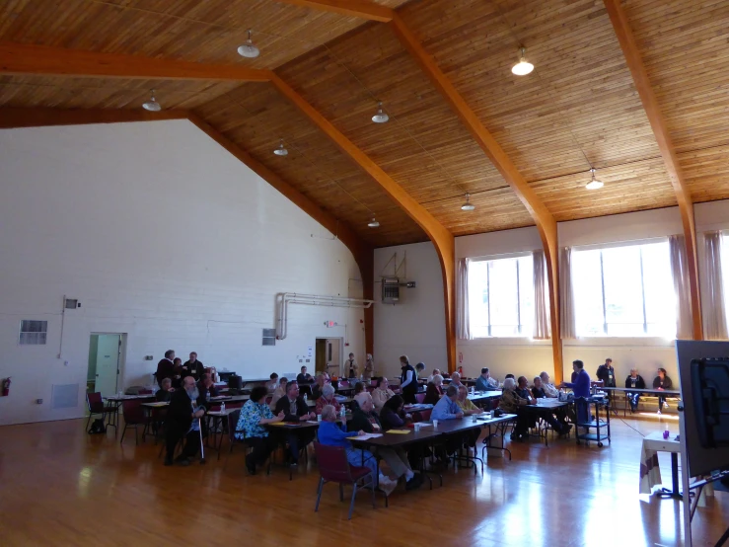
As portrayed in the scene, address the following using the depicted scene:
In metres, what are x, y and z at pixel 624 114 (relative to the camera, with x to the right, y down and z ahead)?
(4.87, -2.98, 9.89)

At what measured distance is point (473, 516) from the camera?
4.98 metres

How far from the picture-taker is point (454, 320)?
15891 mm

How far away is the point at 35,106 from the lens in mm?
10625

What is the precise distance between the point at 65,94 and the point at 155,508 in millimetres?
8434

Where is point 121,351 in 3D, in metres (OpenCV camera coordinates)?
(-5.41, 1.75, 11.80)

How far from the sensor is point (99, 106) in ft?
37.6

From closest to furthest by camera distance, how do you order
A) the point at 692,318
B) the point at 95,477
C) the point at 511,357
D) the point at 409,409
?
the point at 95,477 → the point at 409,409 → the point at 692,318 → the point at 511,357

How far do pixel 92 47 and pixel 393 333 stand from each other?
12044 millimetres

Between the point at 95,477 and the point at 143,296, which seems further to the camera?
the point at 143,296

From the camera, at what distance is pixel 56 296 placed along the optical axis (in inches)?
428

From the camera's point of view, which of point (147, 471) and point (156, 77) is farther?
point (156, 77)

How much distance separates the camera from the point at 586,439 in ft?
27.9

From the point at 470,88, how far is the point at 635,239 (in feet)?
20.1

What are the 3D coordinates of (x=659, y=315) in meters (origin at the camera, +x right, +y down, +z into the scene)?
(7.10, 1.01, 12.74)

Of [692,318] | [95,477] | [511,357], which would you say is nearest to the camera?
[95,477]

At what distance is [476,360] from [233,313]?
712 cm

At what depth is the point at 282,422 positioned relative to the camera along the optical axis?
686 centimetres

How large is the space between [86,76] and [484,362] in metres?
12.0

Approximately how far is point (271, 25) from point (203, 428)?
6.56 meters

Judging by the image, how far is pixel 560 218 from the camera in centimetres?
1415

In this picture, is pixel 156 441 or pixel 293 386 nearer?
pixel 293 386

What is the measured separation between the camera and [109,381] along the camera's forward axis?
40.2 ft
